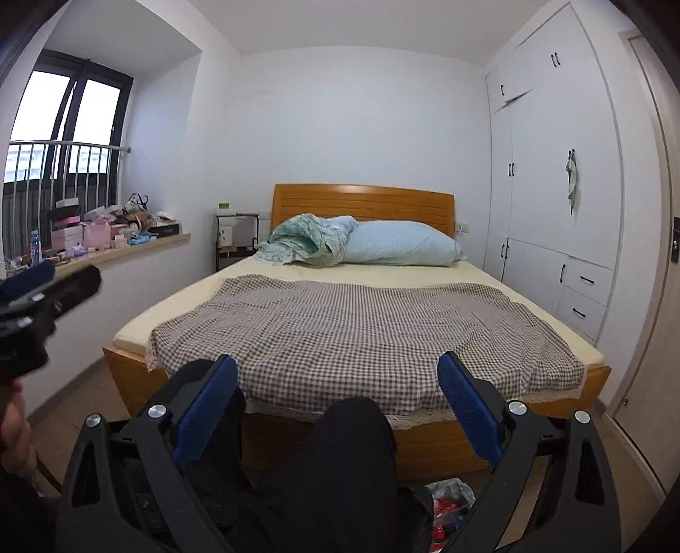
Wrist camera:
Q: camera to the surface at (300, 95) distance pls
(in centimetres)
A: 210.9 cm
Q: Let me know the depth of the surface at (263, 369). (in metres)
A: 0.559 m
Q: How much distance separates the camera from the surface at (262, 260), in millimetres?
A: 1679 mm
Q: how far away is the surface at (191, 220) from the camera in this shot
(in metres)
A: 1.888 m
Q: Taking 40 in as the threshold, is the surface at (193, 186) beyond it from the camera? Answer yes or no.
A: Yes
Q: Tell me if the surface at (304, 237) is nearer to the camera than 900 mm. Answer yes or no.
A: No
